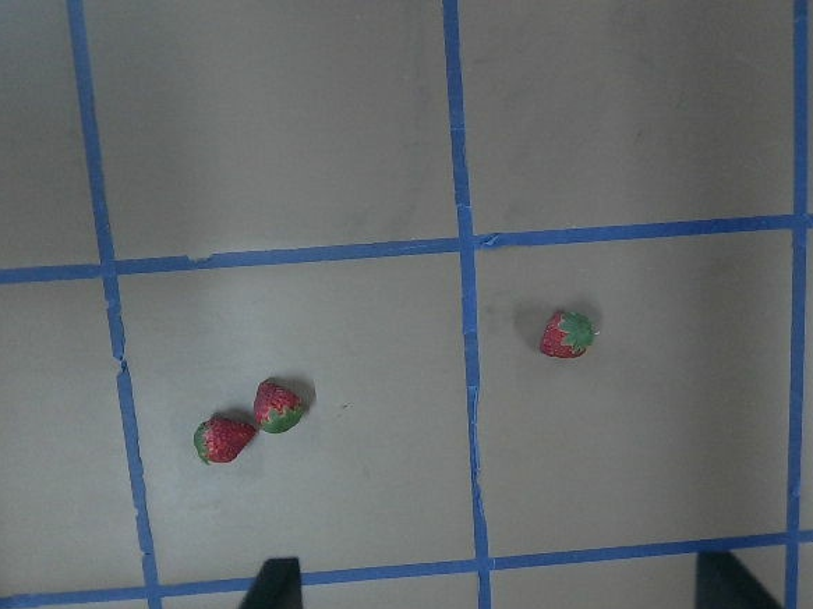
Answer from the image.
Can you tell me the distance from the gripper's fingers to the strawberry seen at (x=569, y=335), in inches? About 11.2 in
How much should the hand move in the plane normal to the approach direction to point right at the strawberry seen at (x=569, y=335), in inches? 2.6 in to the right / 1.2 in up
